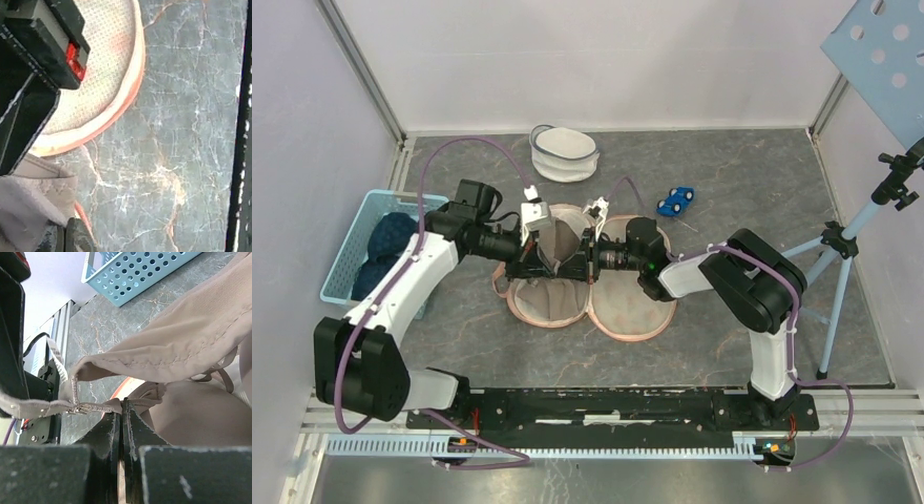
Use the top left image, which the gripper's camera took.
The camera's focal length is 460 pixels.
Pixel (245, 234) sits 364 mm from the camera.
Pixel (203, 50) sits 393 mm from the camera.
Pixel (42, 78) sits 180 mm from the camera.
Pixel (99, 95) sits 341 mm from the camera.
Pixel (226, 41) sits 404 mm from the camera.
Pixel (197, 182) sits 359 mm from the camera.
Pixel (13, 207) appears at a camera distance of 148 mm.
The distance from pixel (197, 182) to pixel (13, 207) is 231 mm.
